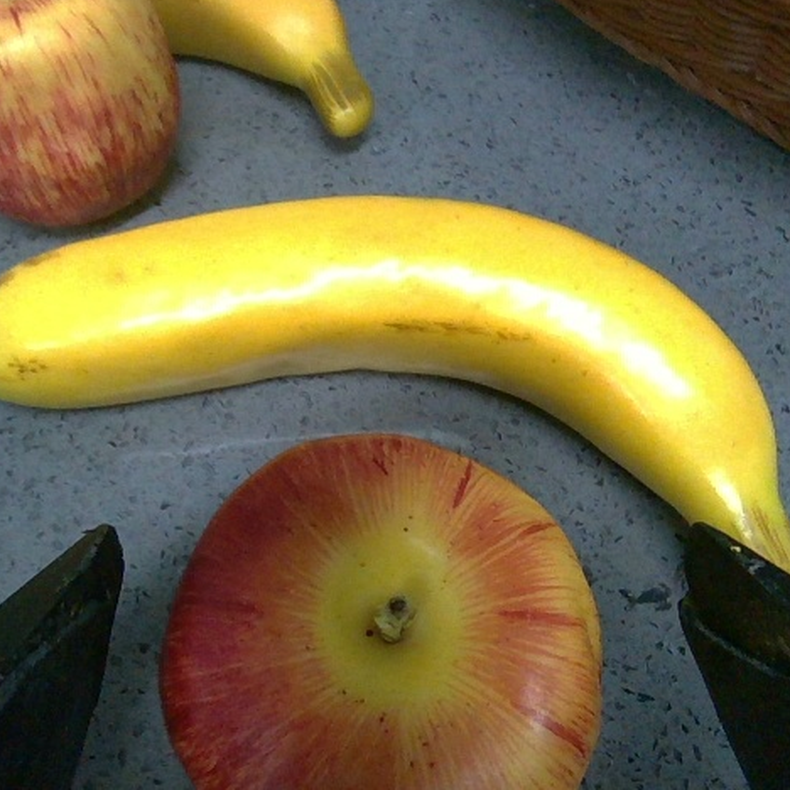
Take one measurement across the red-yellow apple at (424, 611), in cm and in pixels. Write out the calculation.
Real size ≈ 5.8 cm
Edge pixels: (171, 611), (595, 611)
Apparent size = 595 - 171 = 424 px
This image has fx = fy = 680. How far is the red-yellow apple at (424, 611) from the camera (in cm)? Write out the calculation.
Distance from the camera = focal length · real size / apparent size = 680 · 5.8 / 424 = 9.3 cm
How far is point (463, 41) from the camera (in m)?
0.244
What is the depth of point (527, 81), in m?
0.233
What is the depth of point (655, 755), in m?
0.135
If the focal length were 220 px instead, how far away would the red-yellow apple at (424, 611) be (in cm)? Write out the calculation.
Distance from the camera = focal length · real size / apparent size = 220 · 5.8 / 424 = 3.0 cm
